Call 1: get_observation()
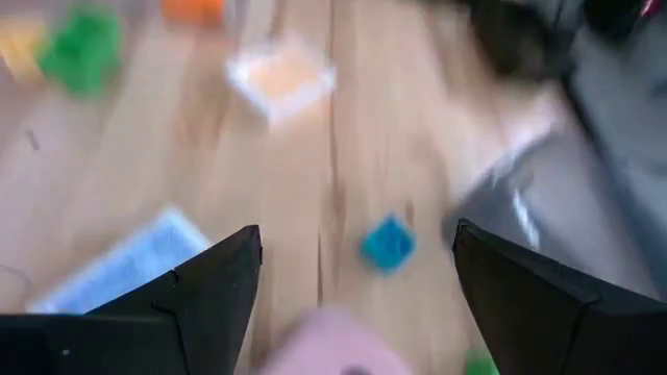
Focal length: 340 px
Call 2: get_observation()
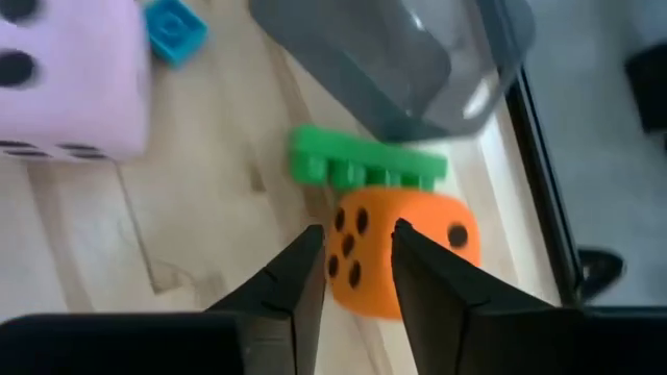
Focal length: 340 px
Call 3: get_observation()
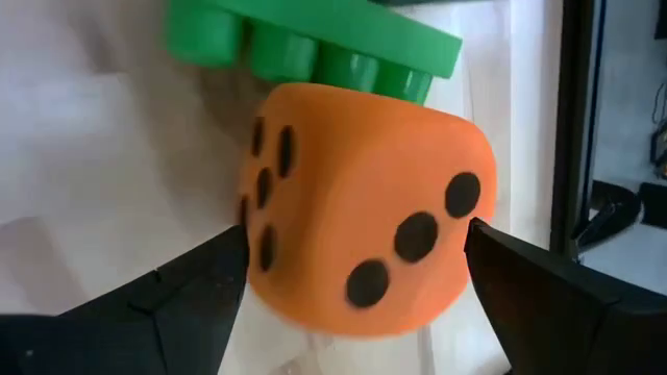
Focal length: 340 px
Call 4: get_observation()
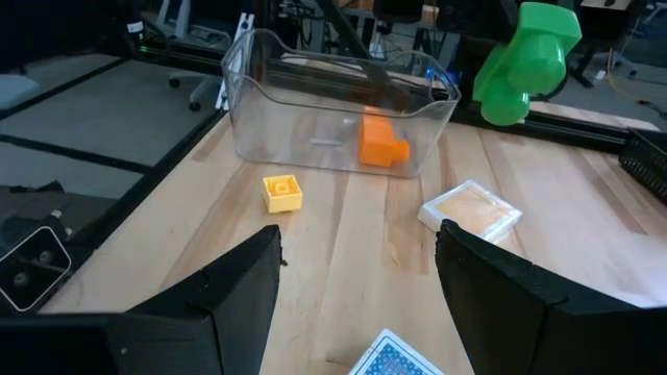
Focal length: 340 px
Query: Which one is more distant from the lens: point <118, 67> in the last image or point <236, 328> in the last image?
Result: Point <118, 67> in the last image is further.
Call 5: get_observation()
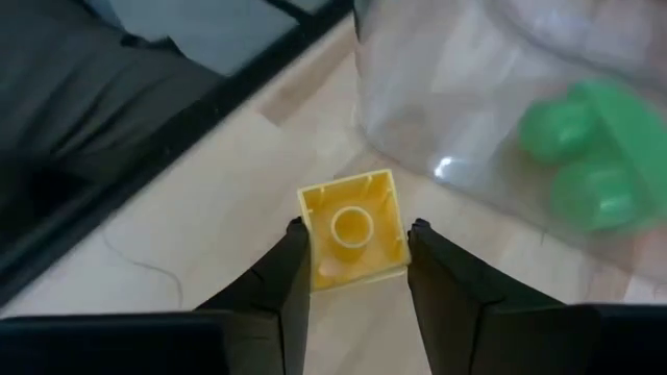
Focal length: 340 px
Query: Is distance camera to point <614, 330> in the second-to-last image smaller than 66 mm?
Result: yes
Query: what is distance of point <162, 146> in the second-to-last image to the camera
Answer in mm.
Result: Estimated at 1805 mm.
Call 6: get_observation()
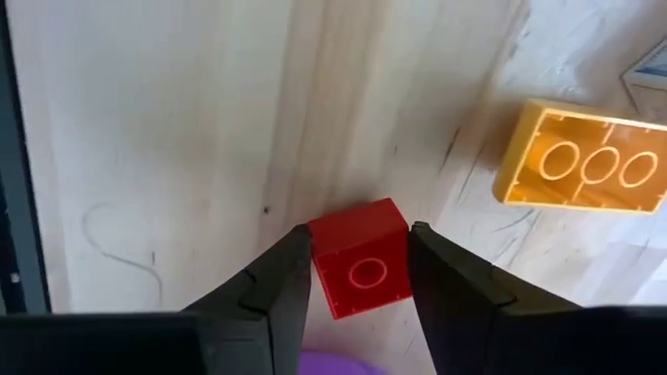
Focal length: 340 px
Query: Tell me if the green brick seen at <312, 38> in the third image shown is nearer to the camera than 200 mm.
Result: yes
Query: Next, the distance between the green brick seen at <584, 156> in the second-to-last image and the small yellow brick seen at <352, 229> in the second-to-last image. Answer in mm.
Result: Close to 108 mm.
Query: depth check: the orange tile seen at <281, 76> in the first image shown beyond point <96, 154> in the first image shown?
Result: yes
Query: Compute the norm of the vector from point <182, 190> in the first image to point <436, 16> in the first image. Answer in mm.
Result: Best guess: 429 mm.
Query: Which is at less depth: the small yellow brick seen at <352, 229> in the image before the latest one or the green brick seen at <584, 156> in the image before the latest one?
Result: The small yellow brick.
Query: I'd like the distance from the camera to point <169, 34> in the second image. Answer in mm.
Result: Depth: 214 mm.
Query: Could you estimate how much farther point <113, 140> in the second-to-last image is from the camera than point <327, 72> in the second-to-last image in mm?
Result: Approximately 240 mm.
